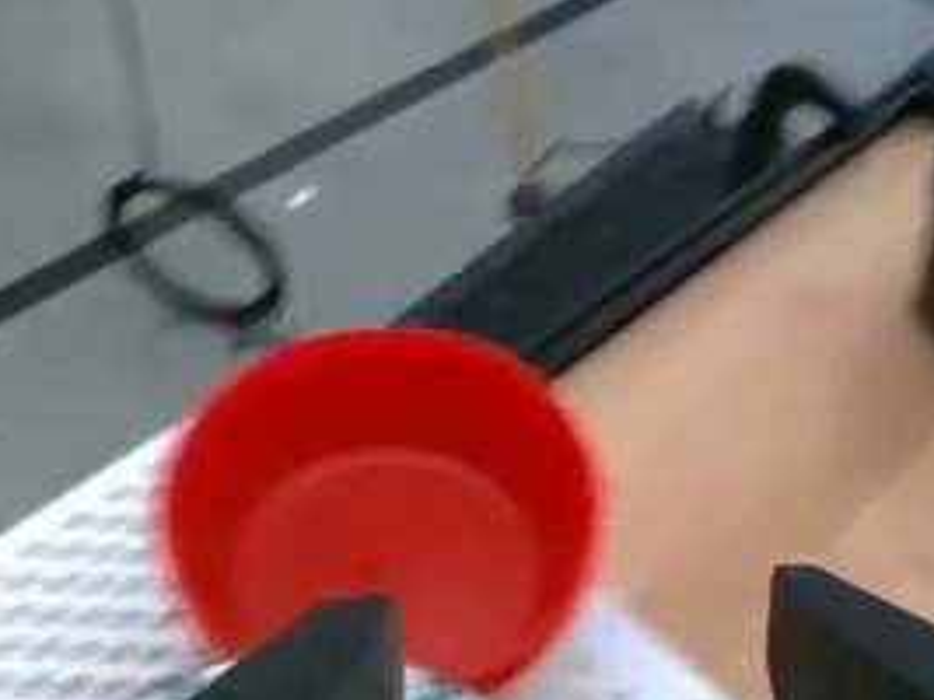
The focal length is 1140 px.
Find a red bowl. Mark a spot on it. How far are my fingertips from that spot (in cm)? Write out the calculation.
Where the fingertips would meet: at (576, 608), depth: about 11.0 cm
Red bowl: at (379, 470), depth: about 36.2 cm
Forward = object depth - fingertip depth = 36.2 - 11.0 = 25.2 cm
Right of the fingertips: about -3.9 cm
Down from the fingertips: about 0.0 cm
Distance = sqrt(forward^2 + right^2 + down^2) = sqrt(25.2^2 + (-3.9)^2 + 0.0^2) = 25.5 cm
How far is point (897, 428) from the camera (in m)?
0.60
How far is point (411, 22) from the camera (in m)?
2.37
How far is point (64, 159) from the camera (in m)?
2.04
